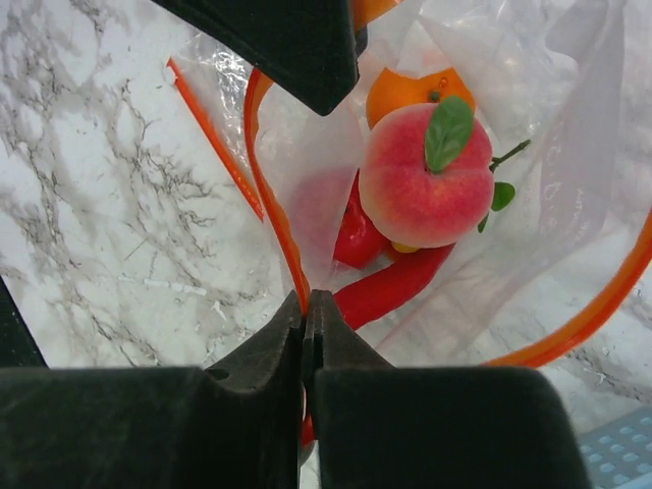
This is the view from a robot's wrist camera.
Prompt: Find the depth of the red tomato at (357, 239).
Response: ~275 millimeters.

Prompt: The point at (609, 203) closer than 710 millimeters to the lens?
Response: Yep.

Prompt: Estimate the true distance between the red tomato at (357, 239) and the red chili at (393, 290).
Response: ~43 millimeters.

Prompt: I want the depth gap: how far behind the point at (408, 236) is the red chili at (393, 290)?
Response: ~40 millimeters.

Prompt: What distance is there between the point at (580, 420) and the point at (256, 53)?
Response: ~336 millimeters.

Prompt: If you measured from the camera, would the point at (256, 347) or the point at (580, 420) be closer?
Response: The point at (256, 347).

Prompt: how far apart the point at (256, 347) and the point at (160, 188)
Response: ~324 millimeters.

